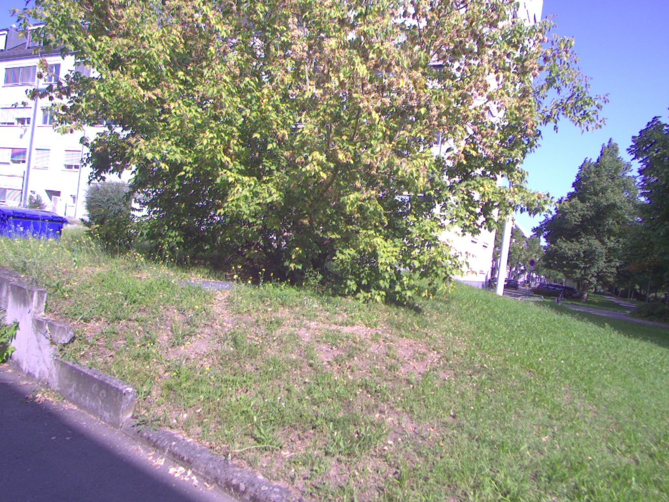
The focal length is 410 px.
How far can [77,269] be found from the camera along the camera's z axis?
17.0 ft

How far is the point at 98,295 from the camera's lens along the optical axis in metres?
4.58

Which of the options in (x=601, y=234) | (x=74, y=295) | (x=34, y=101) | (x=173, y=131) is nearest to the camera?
(x=74, y=295)

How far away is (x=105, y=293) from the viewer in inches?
184

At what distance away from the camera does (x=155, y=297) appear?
4.73 m

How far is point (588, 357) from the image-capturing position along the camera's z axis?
5802 mm

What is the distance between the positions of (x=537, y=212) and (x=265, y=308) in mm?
4421

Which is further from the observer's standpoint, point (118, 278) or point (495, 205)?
point (495, 205)

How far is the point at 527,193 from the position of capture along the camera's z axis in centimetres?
651

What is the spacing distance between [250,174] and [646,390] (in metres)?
6.38

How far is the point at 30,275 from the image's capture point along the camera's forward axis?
4.52 meters

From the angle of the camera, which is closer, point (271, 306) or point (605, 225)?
point (271, 306)

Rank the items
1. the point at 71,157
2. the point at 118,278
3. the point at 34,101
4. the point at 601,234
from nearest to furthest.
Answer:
the point at 118,278 → the point at 34,101 → the point at 71,157 → the point at 601,234

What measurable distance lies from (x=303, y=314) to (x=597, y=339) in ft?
18.1

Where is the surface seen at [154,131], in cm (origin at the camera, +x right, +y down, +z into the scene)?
(-245, -156, 574)

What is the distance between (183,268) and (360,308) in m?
3.18

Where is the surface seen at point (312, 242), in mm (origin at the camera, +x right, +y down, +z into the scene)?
(-377, -144, 7211)

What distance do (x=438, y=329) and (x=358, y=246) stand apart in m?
1.63

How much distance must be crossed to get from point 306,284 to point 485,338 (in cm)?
293

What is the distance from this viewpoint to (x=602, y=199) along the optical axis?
3124 cm

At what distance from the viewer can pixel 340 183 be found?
539 centimetres

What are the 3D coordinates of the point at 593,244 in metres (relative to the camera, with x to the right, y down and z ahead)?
(20.58, -0.50, 32.26)
